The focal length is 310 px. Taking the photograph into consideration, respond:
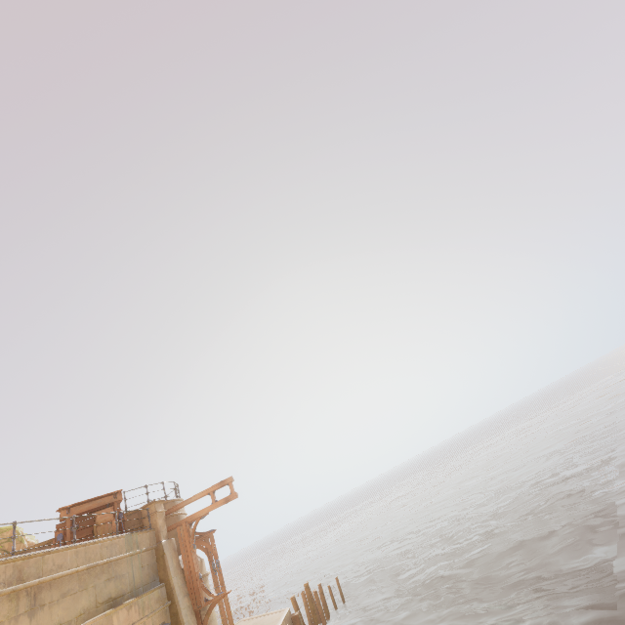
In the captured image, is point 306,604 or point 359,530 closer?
point 306,604

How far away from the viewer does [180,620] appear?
40.5ft

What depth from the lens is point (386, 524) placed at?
4462cm

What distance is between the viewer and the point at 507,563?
15430 millimetres

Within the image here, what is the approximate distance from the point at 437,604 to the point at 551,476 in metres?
17.5

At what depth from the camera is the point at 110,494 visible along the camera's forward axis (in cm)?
1423

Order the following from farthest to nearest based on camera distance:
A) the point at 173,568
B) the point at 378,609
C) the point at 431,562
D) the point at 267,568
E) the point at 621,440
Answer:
the point at 267,568
the point at 621,440
the point at 431,562
the point at 378,609
the point at 173,568

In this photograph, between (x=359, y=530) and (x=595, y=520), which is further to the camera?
(x=359, y=530)

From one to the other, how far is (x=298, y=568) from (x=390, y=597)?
36369 millimetres

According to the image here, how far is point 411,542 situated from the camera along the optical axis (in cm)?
2847

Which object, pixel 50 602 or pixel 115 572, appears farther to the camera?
pixel 115 572

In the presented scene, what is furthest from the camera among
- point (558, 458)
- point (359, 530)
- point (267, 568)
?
point (267, 568)

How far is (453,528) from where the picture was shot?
25812 millimetres

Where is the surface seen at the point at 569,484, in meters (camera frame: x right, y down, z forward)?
(17.81, 11.93, 21.62)

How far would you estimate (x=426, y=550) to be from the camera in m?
24.1

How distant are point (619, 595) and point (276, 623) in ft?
46.9

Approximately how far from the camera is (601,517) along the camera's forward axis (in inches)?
595

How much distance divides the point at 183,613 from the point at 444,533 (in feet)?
71.2

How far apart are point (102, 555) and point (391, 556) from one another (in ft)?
83.8

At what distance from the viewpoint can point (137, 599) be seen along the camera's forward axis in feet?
37.0

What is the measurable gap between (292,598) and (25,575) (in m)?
14.3

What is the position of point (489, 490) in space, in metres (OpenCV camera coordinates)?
(18.22, 18.32, 32.12)

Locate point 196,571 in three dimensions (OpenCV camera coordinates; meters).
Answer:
(-5.23, 11.73, 14.13)
